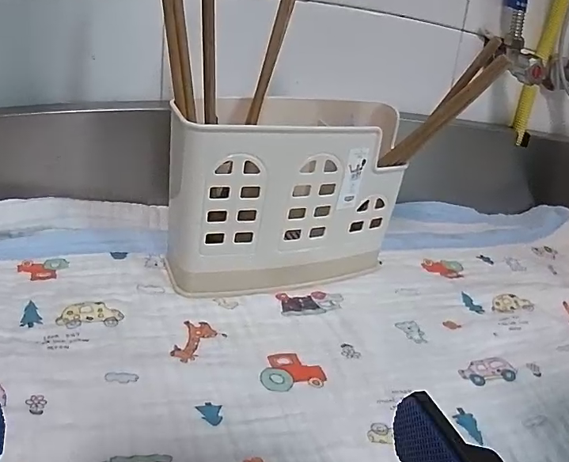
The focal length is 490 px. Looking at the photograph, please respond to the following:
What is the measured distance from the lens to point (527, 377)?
355 millimetres

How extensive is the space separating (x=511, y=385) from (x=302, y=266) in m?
0.20

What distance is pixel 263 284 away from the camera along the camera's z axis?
0.40m

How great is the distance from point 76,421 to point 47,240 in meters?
0.20

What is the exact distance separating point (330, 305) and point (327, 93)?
9.05 inches

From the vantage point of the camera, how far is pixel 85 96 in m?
0.42

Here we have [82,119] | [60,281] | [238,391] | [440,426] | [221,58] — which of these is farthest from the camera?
[221,58]

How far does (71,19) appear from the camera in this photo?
0.38m

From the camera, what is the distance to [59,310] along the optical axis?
0.34m

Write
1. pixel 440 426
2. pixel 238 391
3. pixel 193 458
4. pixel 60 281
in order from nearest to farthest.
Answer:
1. pixel 440 426
2. pixel 193 458
3. pixel 238 391
4. pixel 60 281

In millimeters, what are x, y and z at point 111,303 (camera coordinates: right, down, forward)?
(-131, 55, 353)

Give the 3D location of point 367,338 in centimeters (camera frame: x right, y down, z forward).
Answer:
(6.5, 8.2, 36.6)

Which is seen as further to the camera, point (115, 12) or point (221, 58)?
point (221, 58)

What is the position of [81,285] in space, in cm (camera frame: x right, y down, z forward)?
(-16.0, 4.3, 36.3)

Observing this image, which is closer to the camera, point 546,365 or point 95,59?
point 546,365

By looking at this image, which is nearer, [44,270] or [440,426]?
[440,426]

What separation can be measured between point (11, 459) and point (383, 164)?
34.0cm

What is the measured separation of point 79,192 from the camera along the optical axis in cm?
43.3

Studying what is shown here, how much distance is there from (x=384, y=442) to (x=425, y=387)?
64 mm

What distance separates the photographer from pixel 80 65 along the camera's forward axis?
401 millimetres

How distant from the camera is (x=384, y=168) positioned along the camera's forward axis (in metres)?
0.39

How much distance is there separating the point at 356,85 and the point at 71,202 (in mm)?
315

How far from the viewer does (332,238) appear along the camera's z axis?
40.3 cm
